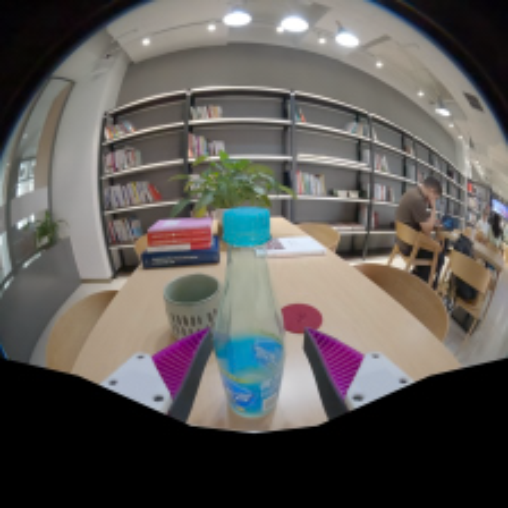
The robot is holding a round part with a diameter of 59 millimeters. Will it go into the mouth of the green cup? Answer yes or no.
Yes.
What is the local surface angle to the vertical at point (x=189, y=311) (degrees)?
Around 1 degree.
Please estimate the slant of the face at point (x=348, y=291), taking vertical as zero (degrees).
Around 90 degrees.
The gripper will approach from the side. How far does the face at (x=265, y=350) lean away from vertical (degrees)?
Around 10 degrees.
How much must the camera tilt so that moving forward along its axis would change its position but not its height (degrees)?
Around 21 degrees.
